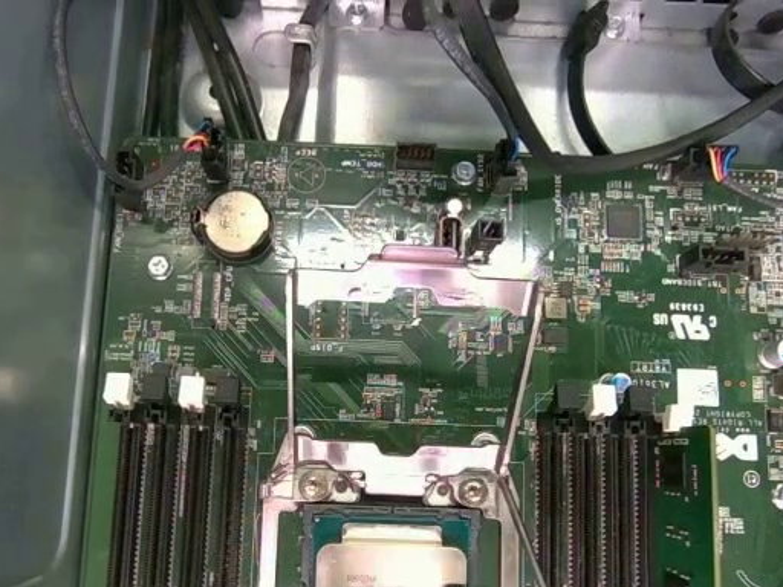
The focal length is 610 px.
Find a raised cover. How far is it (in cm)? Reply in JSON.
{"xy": [289, 352], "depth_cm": 18.4}
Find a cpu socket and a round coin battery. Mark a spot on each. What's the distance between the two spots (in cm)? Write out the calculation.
Cpu socket: at (308, 535), depth: about 17.4 cm
Round coin battery: at (233, 225), depth: about 18.5 cm
Difference across the image: about 9.5 cm
Depth difference = 18.5 - 17.4 = 1.1 cm
Straight-line distance = sqrt(difference across the image^2 + depth difference^2) = sqrt(9.5^2 + 1.1^2) = 9.6 cm
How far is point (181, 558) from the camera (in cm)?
17.5
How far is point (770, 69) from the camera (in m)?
0.218
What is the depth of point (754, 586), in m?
0.179
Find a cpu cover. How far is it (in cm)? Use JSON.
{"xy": [413, 271], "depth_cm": 18.8}
